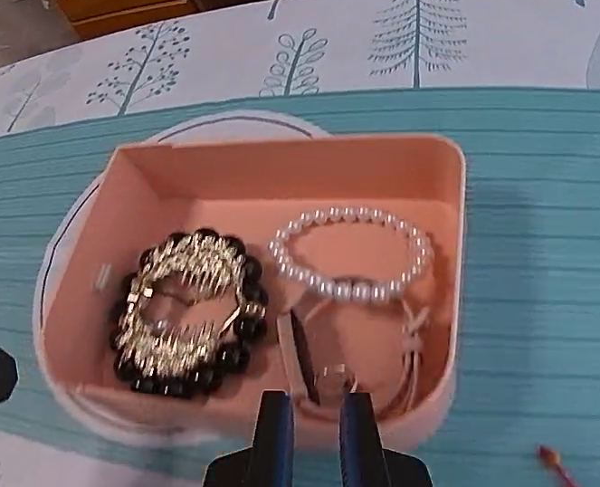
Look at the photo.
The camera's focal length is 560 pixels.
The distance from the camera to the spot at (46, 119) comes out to 0.490 metres.
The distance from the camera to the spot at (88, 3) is 1.306 metres.
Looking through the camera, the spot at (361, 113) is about 0.366 metres away.
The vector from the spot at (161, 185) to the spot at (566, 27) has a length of 0.314 metres.
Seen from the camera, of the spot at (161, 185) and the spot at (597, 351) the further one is the spot at (161, 185).
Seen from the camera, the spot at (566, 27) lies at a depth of 0.367 metres.
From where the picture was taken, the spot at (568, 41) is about 0.357 metres away.
